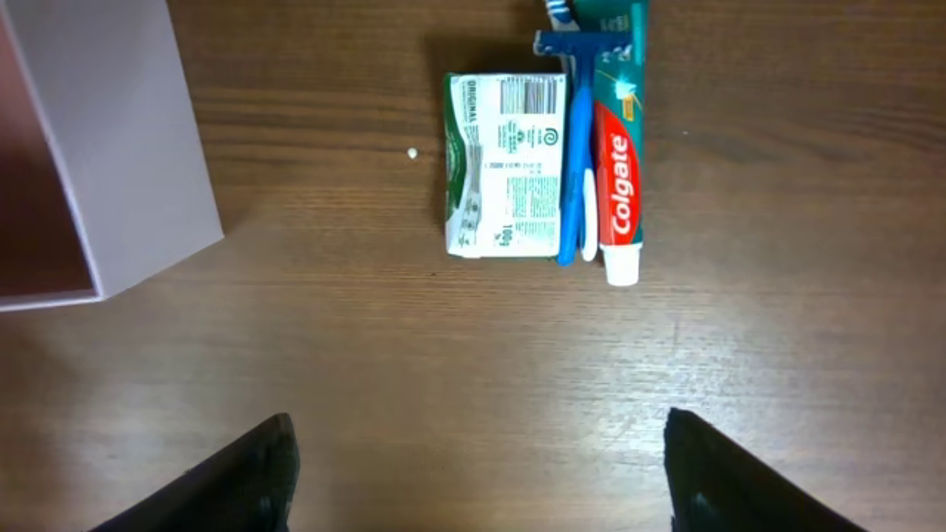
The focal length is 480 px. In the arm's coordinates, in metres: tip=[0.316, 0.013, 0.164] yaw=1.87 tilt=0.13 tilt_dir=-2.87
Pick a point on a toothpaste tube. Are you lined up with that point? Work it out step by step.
Toothpaste tube: at (618, 185)
Going straight down, the gripper lands at: (469, 245)
Error right in the picture ≈ 0.073 m
Error up in the picture ≈ 0.029 m
Picture right, in the arm's axes = (cos(yaw), sin(yaw)) = (cos(1.87), sin(1.87)) = (-0.295, 0.956)
Picture up, in the arm's axes = (-sin(yaw), cos(yaw)) = (-0.956, -0.295)
Move = error right × picture right + error up × picture up = 0.073 × (-0.295, 0.956) + 0.029 × (-0.956, -0.295) = (-0.049, 0.061) m
Target = tip + move = (0.316, 0.013) + (-0.049, 0.061) = (0.267, 0.074) m
Distance to move = √((-0.049)² + 0.061²) = 0.078 m
Lined up (within 0.02 m)? 0.078 ≥ 0.02, so no
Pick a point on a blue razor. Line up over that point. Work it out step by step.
Blue razor: at (580, 45)
Going straight down, the gripper lands at: (469, 245)
Error right in the picture ≈ 0.048 m
Error up in the picture ≈ 0.092 m
Picture right, in the arm's axes = (cos(yaw), sin(yaw)) = (cos(1.87), sin(1.87)) = (-0.295, 0.956)
Picture up, in the arm's axes = (-sin(yaw), cos(yaw)) = (-0.956, -0.295)
Move = error right × picture right + error up × picture up = 0.048 × (-0.295, 0.956) + 0.092 × (-0.956, -0.295) = (-0.102, 0.019) m
Target = tip + move = (0.316, 0.013) + (-0.102, 0.019) = (0.214, 0.032) m
Distance to move = √((-0.102)² + 0.019²) = 0.104 m
Lined up to begin with (within 0.02 m)? 0.104 ≥ 0.02, so no
